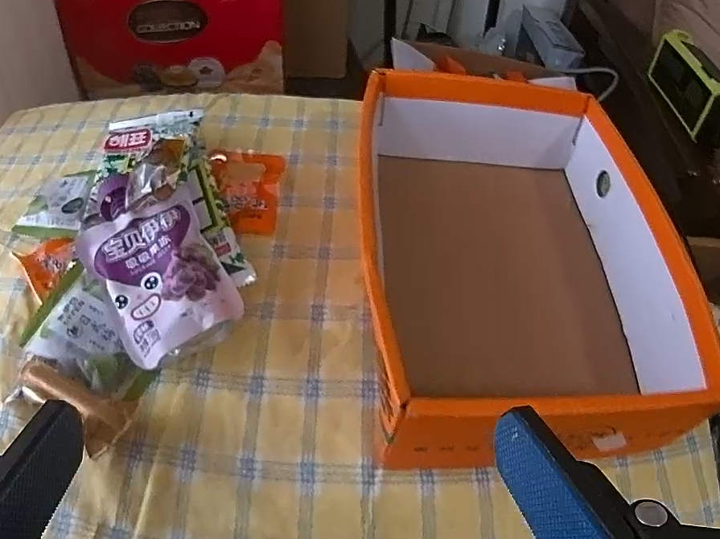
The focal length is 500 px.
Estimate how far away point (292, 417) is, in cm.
24.6
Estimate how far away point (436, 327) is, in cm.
27.7
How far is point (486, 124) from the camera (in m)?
0.34
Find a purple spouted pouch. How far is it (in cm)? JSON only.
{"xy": [174, 299], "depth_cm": 25.4}
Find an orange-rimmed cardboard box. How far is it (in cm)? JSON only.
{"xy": [527, 267], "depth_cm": 30.3}
